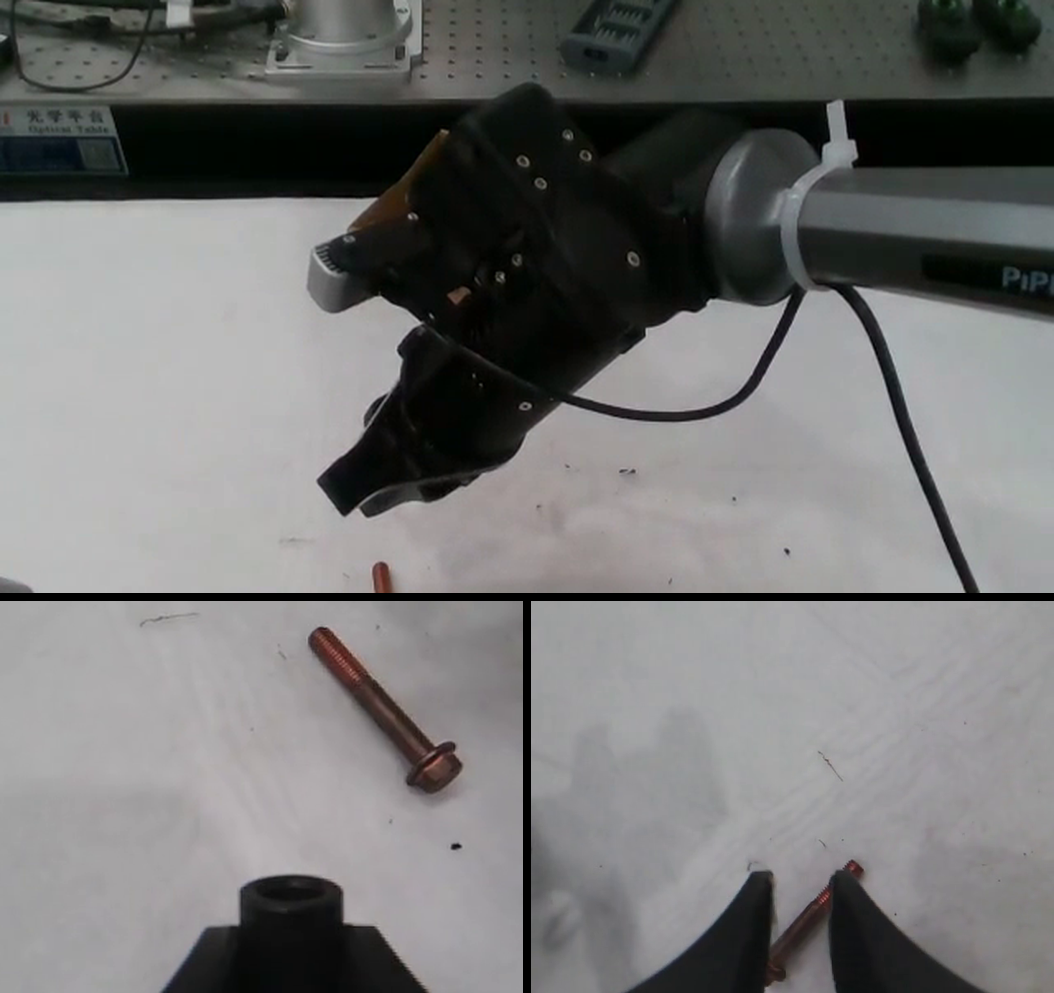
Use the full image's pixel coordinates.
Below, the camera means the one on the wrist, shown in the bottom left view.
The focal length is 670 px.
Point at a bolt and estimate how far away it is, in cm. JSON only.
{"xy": [383, 709], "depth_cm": 22.7}
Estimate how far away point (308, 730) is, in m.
0.226
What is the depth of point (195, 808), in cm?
20.3
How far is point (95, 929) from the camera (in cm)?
18.0
